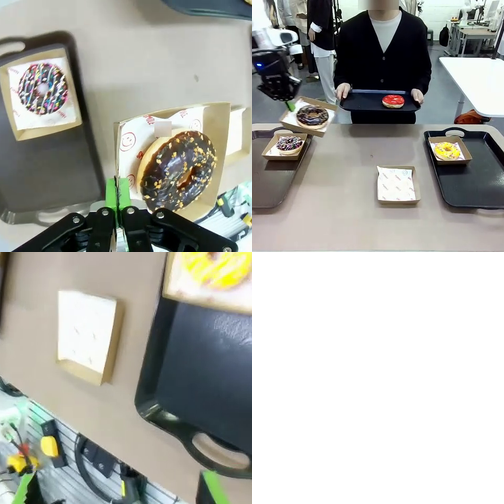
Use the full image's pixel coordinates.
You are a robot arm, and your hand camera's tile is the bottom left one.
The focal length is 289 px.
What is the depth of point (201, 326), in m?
0.361
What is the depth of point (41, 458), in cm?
93.8
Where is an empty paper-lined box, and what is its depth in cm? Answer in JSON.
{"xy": [88, 333], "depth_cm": 49.5}
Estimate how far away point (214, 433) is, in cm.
37.4
